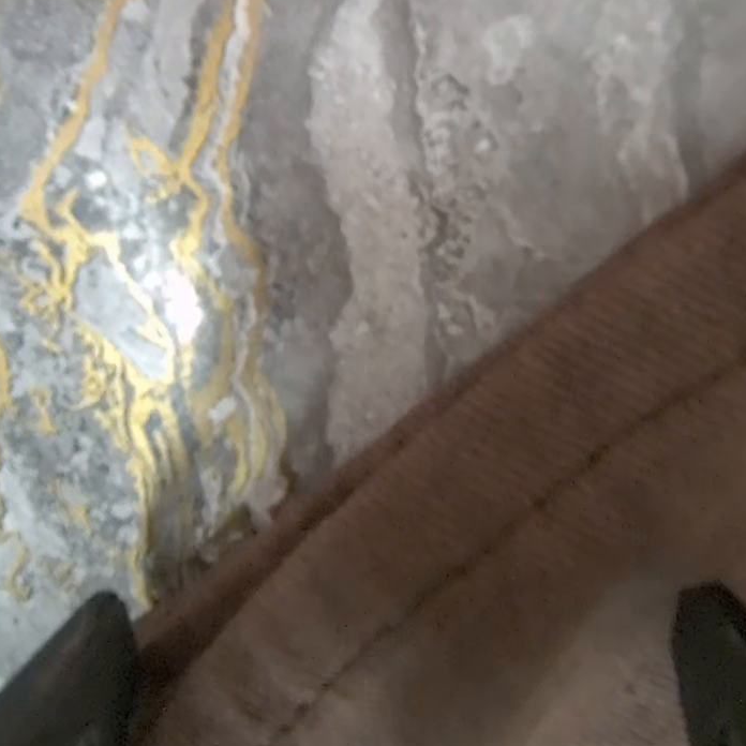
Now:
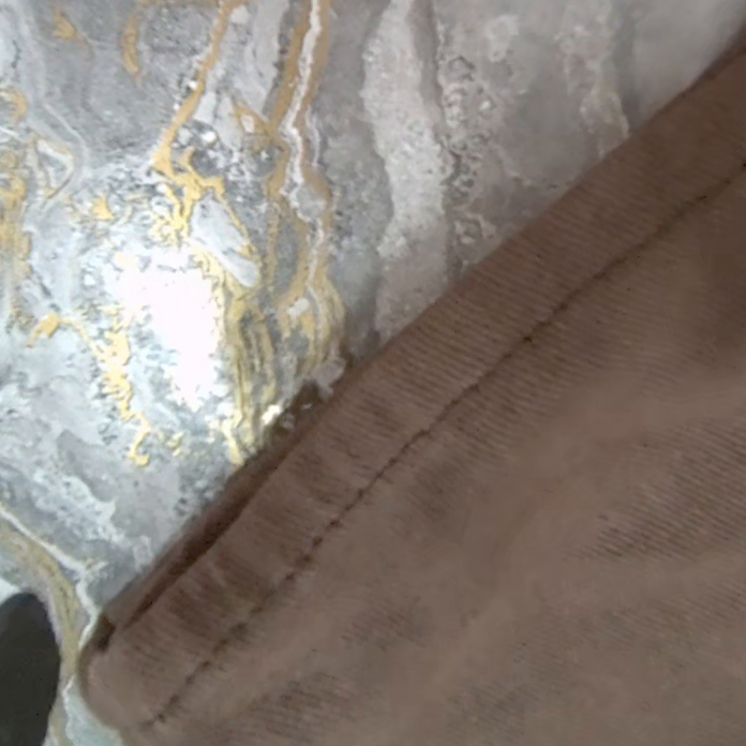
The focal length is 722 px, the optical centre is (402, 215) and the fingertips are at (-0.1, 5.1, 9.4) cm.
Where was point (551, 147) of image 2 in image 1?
[576, 207]
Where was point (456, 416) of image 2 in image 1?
[434, 609]
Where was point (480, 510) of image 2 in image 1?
[467, 745]
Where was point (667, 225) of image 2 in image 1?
out of view
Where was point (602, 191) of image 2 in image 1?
[654, 292]
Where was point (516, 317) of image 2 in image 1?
[522, 471]
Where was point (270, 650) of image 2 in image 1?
out of view
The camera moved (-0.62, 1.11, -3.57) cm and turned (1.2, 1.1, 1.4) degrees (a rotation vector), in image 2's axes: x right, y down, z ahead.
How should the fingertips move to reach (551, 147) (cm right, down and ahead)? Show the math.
Same point in image 1: (576, 207)
Lens distortion: small
Without the rotation = (576, 207) rotated by (-1.2, -1.1, -1.4) degrees = (561, 218)
Disparity in y = 218 - 147 = 71 px
Pixels from centre = 218 - 215 = 3 px
Depth = (focal length * move down - pixels from centre * move ahead) / disparity = (722 * 1.11 - 3 * (-3.57)) / 71 = (801.42 - (-10.71)) / 71 = 812.13 / 71 = 11.4 cm
Right of the camera = (x - centre x) * depth / focal length = (551 - 402) * 11.4 / 722 = 2.4 cm
Down from the camera = (y - centre y) * depth / focal length = (147 - 215) * 11.4 / 722 = -1.1 cm
Offset = (right, down, depth) - fingertips = (2.4, -1.1, 11.4) - (-0.1, 5.1, 9.4) = (2.5, -6.2, 2.0) cm
If I closed now, would that point be between the fingertips? no
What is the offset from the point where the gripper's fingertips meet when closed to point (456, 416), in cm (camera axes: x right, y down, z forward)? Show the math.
Same point in image 1: (434, 609)
Lens distortion: small
Without the rotation = (434, 609) rotated by (-1.2, -1.1, -1.4) degrees = (430, 628)
Disparity in y = 628 - 416 = 212 px
Pixels from centre = 628 - 215 = 413 px
Depth = (focal length * move down - pixels from centre * move ahead) / disparity = (722 * 1.11 - 413 * (-3.57)) / 212 = (801.42 - (-1474.41)) / 212 = 2275.83 / 212 = 10.7 cm
Right of the camera ~ 0.8 cm
Down from the camera ~ 2.8 cm
Offset = (right, down, depth) - fingertips = (0.8, 2.8, 10.7) - (-0.1, 5.1, 9.4) = (0.9, -2.3, 1.3) cm
If I closed now, would that point be between the fingertips? no
